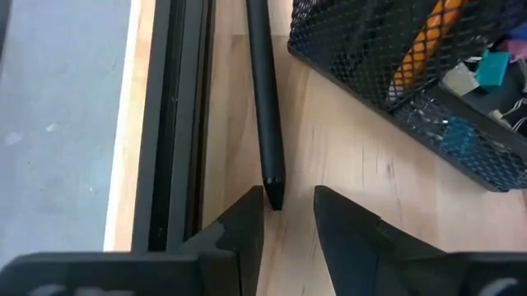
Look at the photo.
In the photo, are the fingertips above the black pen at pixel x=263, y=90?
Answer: No.
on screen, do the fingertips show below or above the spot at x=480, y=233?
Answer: Above.
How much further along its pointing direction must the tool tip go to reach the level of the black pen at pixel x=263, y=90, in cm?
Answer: 1.4 cm.
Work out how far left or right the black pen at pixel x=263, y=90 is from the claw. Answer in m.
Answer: 0.011 m left.
